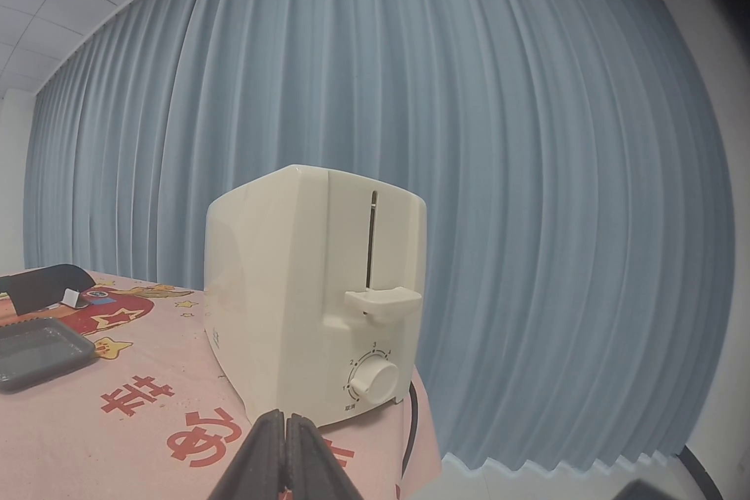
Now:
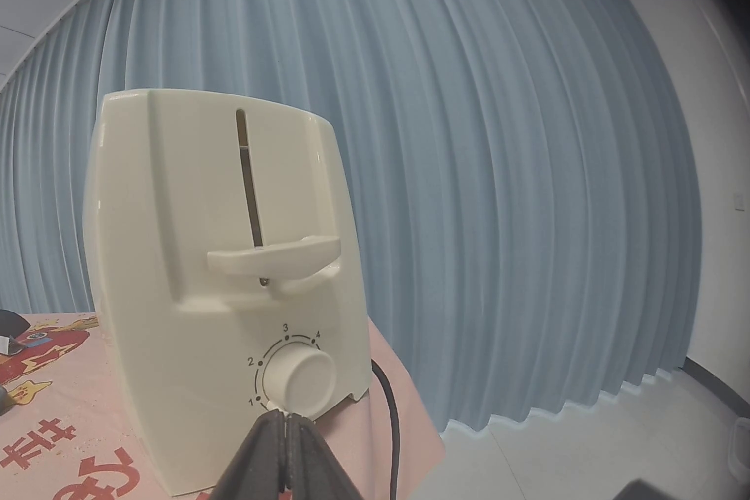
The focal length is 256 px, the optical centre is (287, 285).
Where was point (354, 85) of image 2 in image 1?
[427, 115]
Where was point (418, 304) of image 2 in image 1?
[444, 335]
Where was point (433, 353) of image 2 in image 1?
[447, 384]
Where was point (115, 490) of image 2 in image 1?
[223, 438]
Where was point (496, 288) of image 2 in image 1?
[521, 336]
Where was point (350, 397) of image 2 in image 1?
[393, 400]
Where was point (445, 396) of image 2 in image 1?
[449, 428]
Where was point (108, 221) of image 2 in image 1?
[296, 262]
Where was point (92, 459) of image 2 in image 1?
[196, 414]
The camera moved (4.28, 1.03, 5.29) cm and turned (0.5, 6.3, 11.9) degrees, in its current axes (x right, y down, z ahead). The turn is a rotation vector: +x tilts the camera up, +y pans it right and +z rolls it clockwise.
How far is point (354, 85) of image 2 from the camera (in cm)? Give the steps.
Same point in image 1: (427, 115)
Lens distortion: too large to triangulate
Depth by eye ≈ 68.9 cm
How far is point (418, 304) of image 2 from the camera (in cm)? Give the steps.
Same point in image 1: (444, 335)
Lens distortion: too large to triangulate
Depth by eye ≈ 82.6 cm
